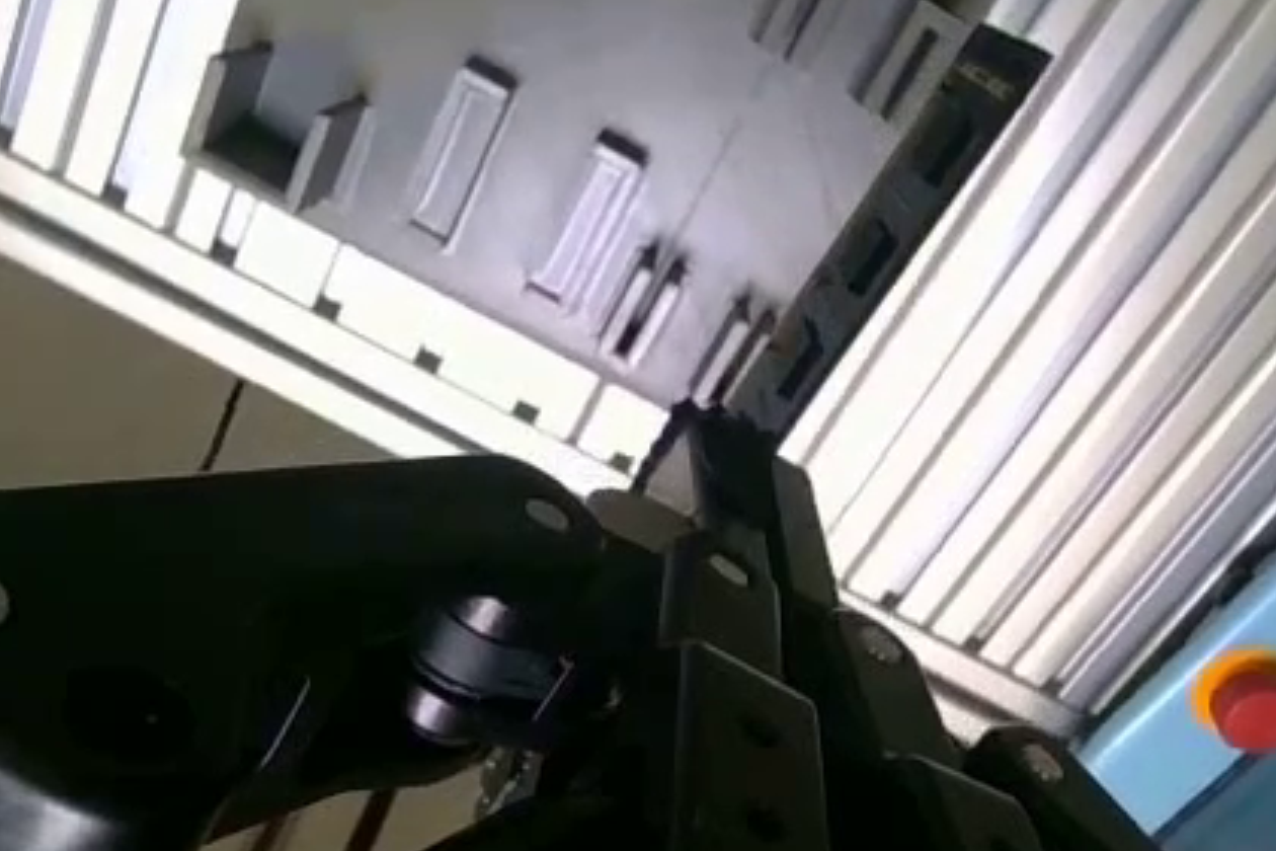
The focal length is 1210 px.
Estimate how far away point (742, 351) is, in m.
0.40
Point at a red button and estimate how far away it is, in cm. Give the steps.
Position in the image: (1256, 703)
Edges: (1242, 670), (1269, 751)
Apparent size = sqrt((1269 - 1242)**2 + (751 - 670)**2) = 85 px
Real size ~ 3.0 cm
Depth = focal length * real size / apparent size = 1210 * 3.0 / 85 = 42.7 cm
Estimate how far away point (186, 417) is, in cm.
45.0
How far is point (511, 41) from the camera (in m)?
0.38
